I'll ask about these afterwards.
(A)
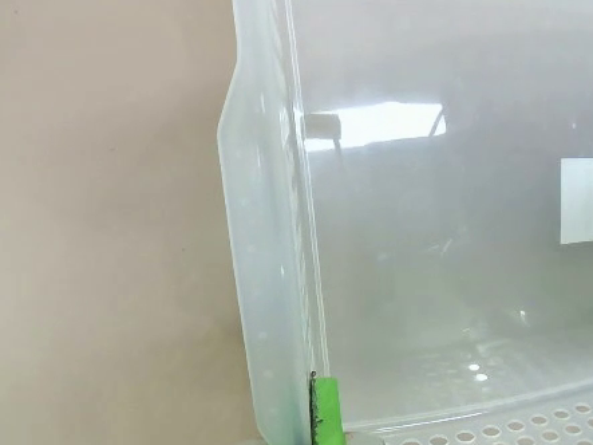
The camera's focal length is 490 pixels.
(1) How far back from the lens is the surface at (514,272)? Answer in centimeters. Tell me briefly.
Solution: The scene depth at the surface at (514,272) is 19 cm.
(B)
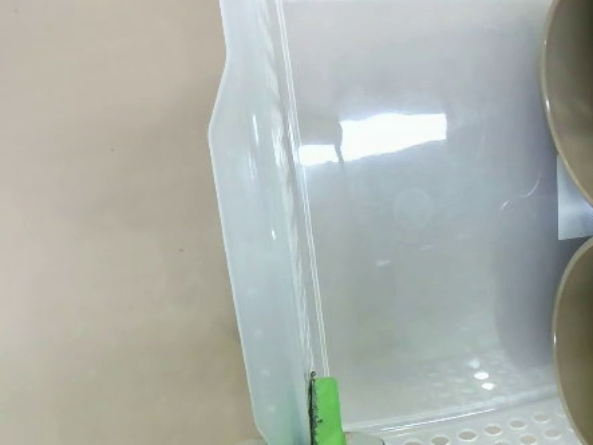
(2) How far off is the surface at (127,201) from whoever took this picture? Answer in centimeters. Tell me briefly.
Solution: The surface at (127,201) sits 20 cm from the camera.
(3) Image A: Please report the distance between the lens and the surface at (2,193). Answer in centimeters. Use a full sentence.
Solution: From the look of it, the surface at (2,193) is 20 cm from the camera.
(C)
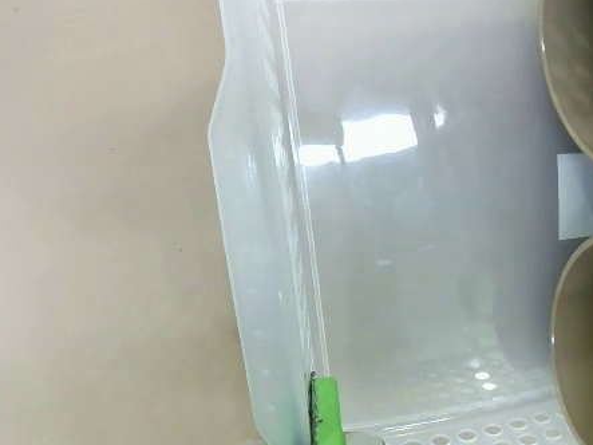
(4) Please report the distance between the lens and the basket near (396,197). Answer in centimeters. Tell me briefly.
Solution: The scene depth at the basket near (396,197) is 19 cm.
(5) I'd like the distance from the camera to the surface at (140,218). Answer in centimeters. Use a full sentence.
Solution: The picture puts the surface at (140,218) at a depth of 20 cm.
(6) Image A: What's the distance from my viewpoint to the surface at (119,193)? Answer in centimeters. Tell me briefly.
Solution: The surface at (119,193) sits 20 cm from the camera.
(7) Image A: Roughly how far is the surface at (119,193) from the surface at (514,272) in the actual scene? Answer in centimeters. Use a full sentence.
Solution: A string stretched from the surface at (119,193) to the surface at (514,272) would measure 17 cm.
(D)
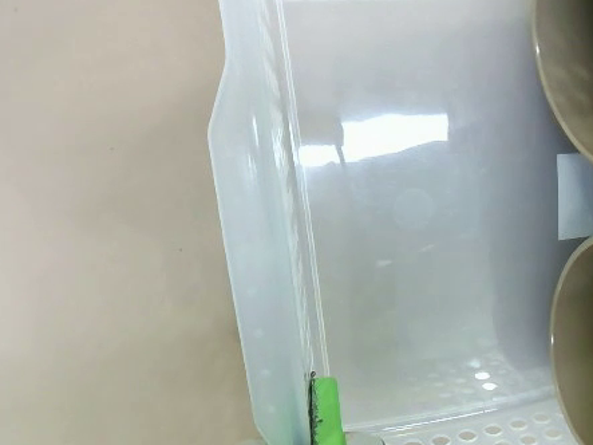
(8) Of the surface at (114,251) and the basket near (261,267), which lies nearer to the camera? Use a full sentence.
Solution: Weighing the surface at (114,251) against the basket near (261,267) for camera distance, the nearer is the basket near (261,267).
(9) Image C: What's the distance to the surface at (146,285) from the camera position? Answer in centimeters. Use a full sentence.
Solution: Seen from the camera, the surface at (146,285) lies at a depth of 20 cm.
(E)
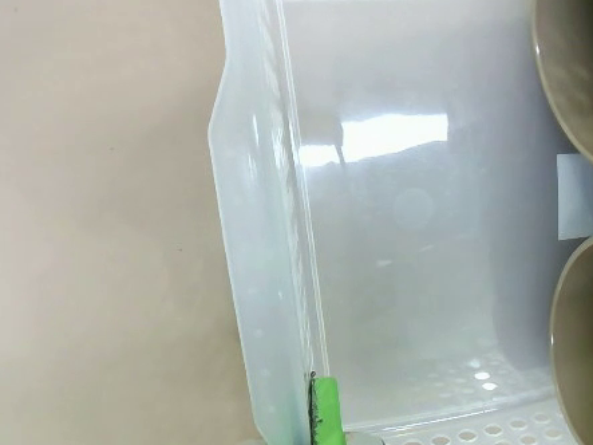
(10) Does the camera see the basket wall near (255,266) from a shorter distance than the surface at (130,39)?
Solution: Yes.
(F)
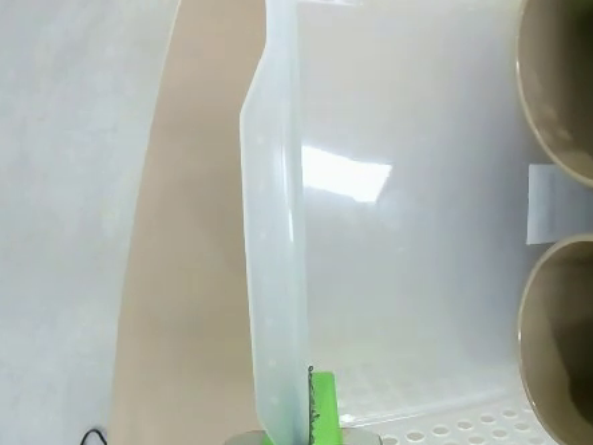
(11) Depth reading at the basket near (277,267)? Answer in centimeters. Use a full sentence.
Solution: From the lens, the basket near (277,267) is about 12 cm away.
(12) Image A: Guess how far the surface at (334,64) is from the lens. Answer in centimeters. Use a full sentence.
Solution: From where the picture was taken, the surface at (334,64) is about 18 cm away.
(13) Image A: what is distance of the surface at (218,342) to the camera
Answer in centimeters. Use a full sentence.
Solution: The camera sees the surface at (218,342) at a depth of 21 cm.
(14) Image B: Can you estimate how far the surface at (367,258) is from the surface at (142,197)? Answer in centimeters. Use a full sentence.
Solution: Going straight from the surface at (142,197) to the surface at (367,258) covers 10 cm.
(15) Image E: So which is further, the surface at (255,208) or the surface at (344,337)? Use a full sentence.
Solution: Comparing the surface at (255,208) with the surface at (344,337), the object at greater depth is the surface at (344,337).
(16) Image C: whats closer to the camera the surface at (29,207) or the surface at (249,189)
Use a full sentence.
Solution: Weighing the surface at (29,207) against the surface at (249,189) for camera distance, the nearer is the surface at (249,189).
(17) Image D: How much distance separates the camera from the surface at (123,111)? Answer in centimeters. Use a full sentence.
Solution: Looking through the camera, the surface at (123,111) is about 19 cm away.
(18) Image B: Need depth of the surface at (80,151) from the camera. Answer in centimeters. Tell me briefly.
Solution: The scene depth at the surface at (80,151) is 20 cm.
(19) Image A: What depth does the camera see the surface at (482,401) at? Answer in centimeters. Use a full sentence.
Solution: The surface at (482,401) has a depth from the camera of 20 cm.
